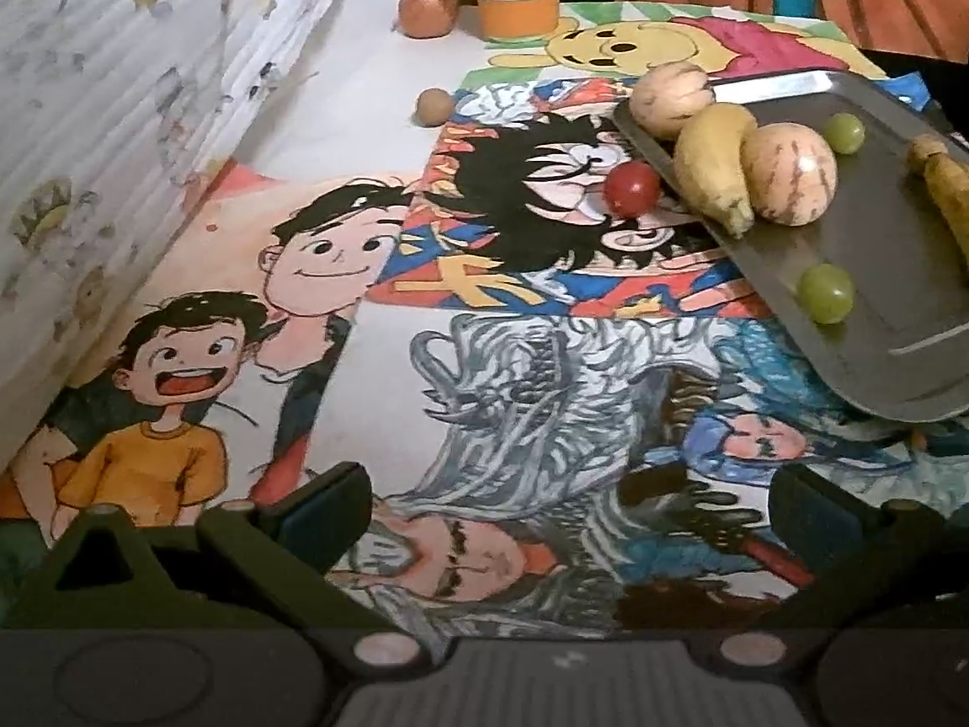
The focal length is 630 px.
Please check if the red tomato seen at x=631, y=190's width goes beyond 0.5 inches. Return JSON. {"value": true}
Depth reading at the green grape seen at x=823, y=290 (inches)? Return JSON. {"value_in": 9.5}
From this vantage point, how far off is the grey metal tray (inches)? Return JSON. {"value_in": 9.4}
